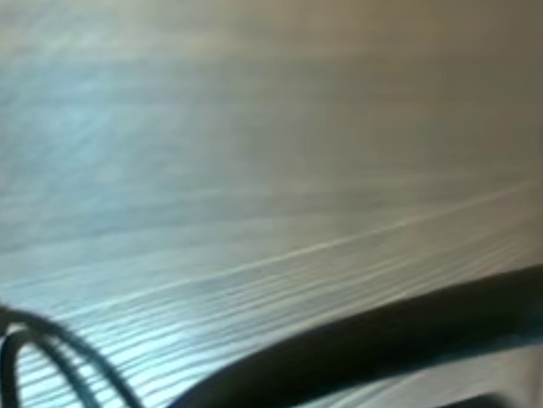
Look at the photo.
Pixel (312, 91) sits 45.5 centimeters from the camera.
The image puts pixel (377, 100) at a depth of 51.1 centimeters.
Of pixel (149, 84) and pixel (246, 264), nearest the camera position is pixel (149, 84).
